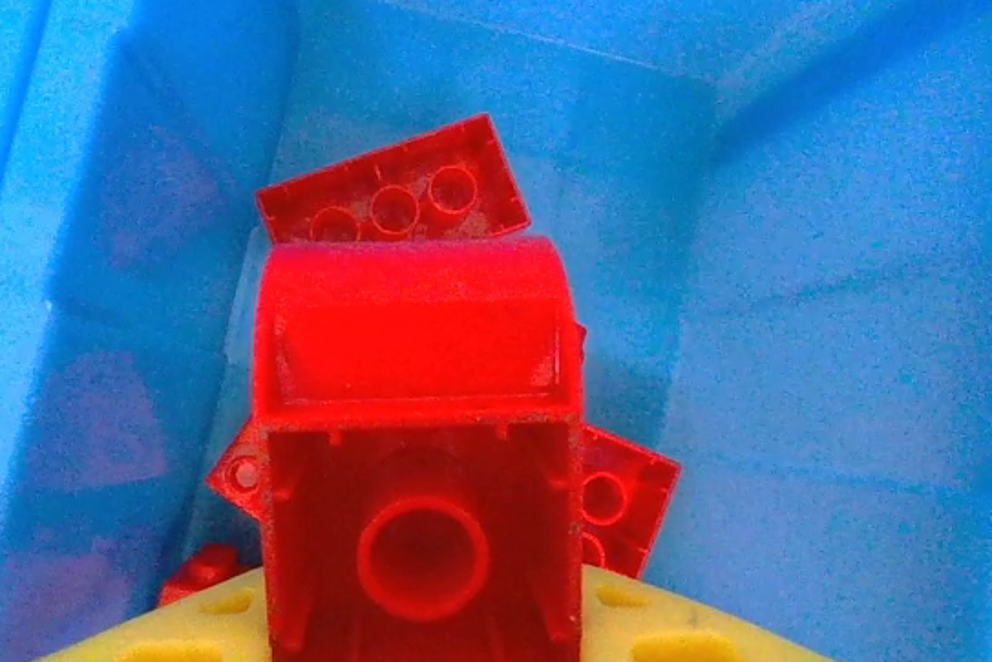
- As seen from the wrist camera, should the blue tray at (740, 92) be pushed left or right so that it lines up with the gripper?
- Left
- Pretend the robot grabs the blue tray at (740, 92) and brings it to the red plastic brick at (444, 183). Does the gripper carry it left or right in the frame?
- Left
- Avoiding the red plastic brick at (444, 183): gripper up or down in frame?
- Down
